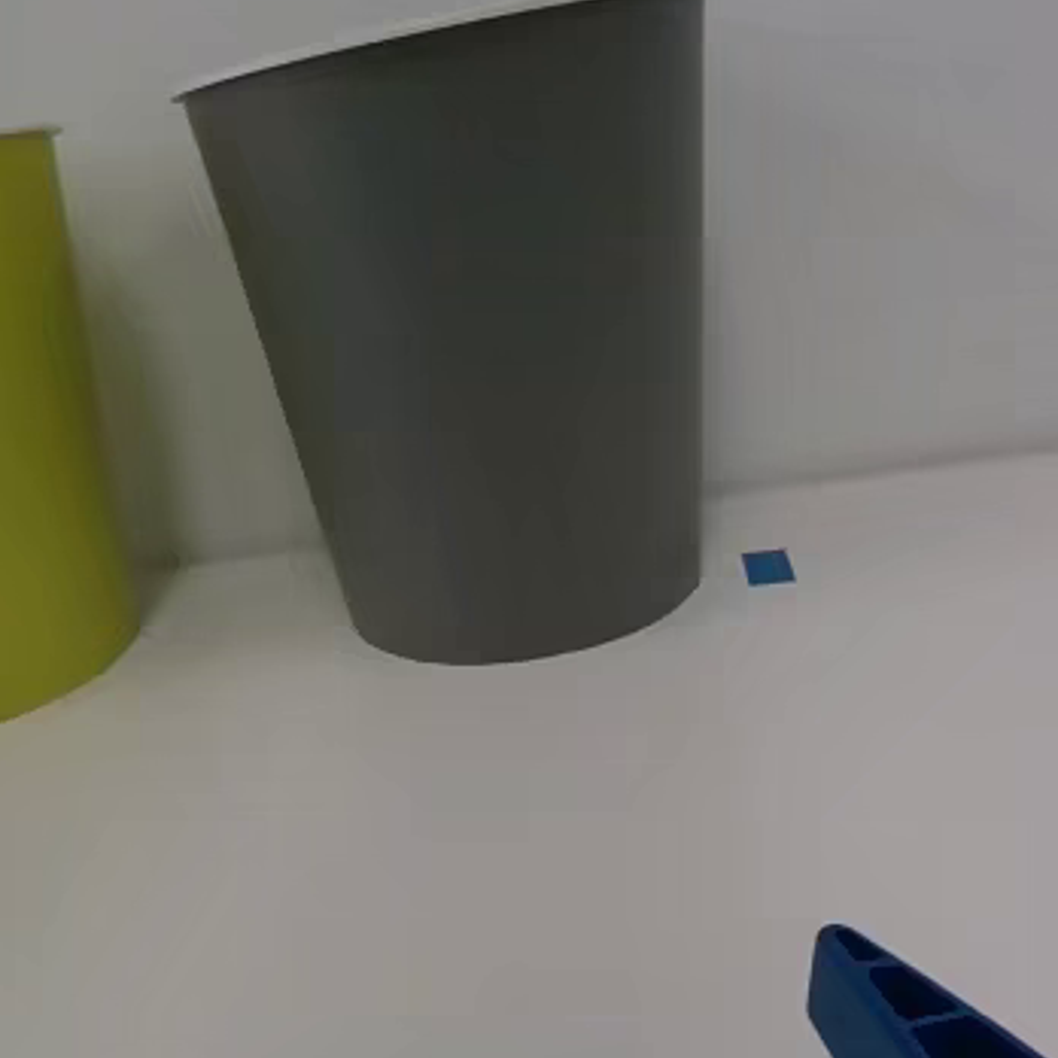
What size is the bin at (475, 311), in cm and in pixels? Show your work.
Actual size ≈ 22.7 cm
Opposite edges: (439, 26), (571, 647)
Size in the image = √((571 - 439)² + (647 - 26)²) = 635 px
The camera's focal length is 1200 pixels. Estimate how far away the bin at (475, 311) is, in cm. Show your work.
Depth = focal length · actual size / size in the image = 1200 · 22.7 / 635 = 42.9 cm
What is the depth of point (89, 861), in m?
0.393
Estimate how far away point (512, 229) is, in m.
0.398
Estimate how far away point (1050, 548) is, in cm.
47.9
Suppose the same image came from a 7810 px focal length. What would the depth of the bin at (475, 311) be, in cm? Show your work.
Depth = focal length · actual size / size in the image = 7810 · 22.7 / 635 = 279.2 cm
